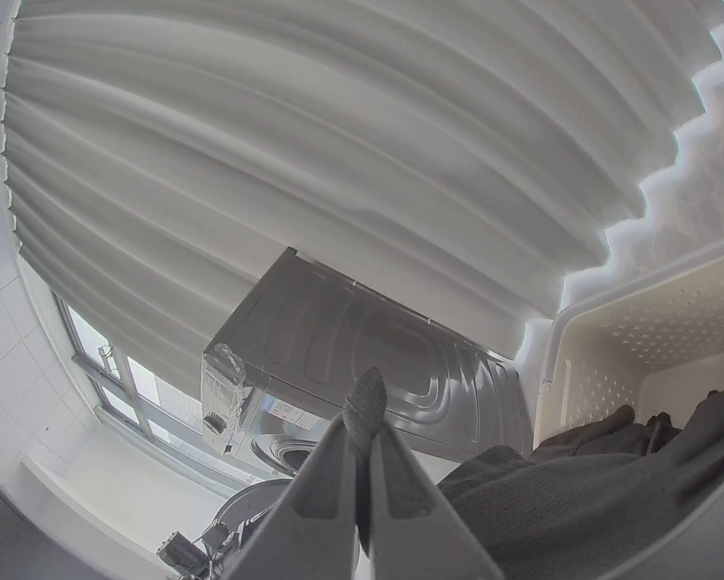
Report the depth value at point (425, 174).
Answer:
64.9 cm
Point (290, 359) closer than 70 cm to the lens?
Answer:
Yep
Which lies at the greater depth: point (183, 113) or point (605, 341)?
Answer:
Point (183, 113)
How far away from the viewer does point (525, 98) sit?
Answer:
44.5 cm
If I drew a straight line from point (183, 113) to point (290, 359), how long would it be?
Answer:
68.6 cm
